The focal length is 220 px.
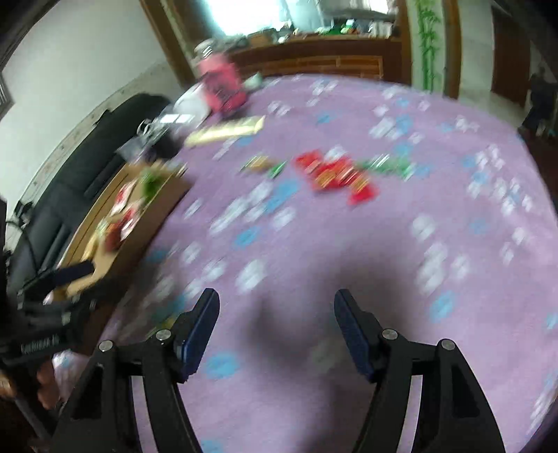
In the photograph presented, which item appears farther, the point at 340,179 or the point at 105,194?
the point at 105,194

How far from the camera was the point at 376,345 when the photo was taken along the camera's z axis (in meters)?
0.068

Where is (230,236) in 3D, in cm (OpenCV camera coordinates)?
(-4.8, 0.1, 22.2)

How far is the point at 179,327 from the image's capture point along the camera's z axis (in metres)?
0.080

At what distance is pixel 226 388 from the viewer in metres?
0.138

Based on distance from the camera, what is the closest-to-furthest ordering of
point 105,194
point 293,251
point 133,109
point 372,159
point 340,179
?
point 293,251 < point 340,179 < point 372,159 < point 105,194 < point 133,109

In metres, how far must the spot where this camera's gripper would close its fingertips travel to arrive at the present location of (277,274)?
0.057

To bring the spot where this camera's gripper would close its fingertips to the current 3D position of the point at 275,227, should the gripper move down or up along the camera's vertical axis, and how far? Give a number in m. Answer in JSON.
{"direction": "up", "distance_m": 0.045}

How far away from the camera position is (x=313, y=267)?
182 mm

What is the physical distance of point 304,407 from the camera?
118mm

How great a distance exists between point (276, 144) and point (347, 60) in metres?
0.840

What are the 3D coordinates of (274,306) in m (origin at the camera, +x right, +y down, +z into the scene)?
(-0.002, 0.059, 0.171)

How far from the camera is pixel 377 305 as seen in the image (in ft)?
0.488

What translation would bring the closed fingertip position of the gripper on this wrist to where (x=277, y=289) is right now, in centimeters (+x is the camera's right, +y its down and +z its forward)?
(0.0, 0.9, 4.9)

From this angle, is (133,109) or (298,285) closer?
(298,285)

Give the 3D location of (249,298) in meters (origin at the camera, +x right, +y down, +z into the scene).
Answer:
(-0.023, 0.055, 0.179)

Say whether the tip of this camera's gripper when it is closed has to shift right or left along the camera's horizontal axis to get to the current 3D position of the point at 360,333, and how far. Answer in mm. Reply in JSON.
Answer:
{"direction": "right", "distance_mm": 33}

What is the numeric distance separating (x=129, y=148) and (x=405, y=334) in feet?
4.026

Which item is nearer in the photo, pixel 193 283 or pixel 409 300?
pixel 409 300

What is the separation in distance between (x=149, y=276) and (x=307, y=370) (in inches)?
7.87

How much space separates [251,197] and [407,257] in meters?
0.179

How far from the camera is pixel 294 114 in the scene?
1.105 ft

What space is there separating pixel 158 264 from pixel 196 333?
0.595 ft

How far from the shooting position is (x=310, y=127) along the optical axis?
0.992ft

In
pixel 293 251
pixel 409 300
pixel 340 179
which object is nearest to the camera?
pixel 409 300

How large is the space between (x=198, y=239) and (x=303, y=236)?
118 millimetres

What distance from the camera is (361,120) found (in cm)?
28.7
